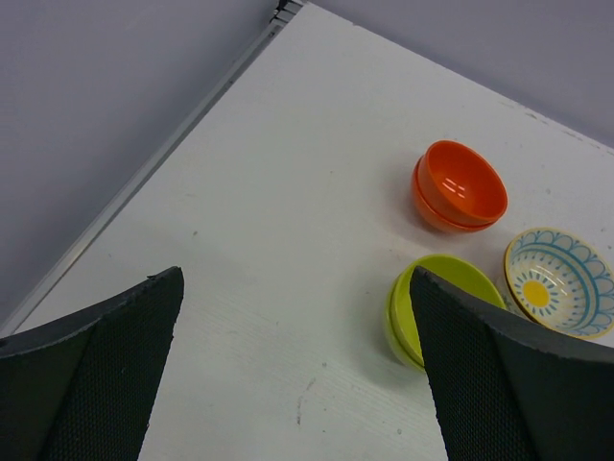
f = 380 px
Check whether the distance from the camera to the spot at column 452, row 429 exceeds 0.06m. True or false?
true
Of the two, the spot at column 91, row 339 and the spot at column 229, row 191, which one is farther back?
the spot at column 229, row 191
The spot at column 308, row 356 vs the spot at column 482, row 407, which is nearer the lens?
the spot at column 482, row 407
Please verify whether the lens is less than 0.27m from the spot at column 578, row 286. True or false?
false
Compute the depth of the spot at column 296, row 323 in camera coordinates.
0.38m
